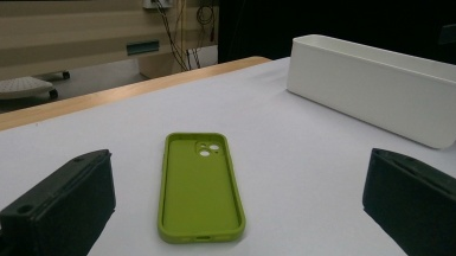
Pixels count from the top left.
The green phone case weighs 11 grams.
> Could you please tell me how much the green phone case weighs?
11 grams
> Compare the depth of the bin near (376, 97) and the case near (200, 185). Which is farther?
the bin
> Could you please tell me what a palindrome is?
A palindrome is a word or phrase that reads the same forwards and backwards.
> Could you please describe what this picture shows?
A green phone case lies on a white tabletop between two dark gripper fingers, with a long white open container behind it to the right.
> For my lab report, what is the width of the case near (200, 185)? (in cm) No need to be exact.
8 cm
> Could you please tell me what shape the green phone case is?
Rectangular with rounded corners
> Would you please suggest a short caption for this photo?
Green phone case on a white table
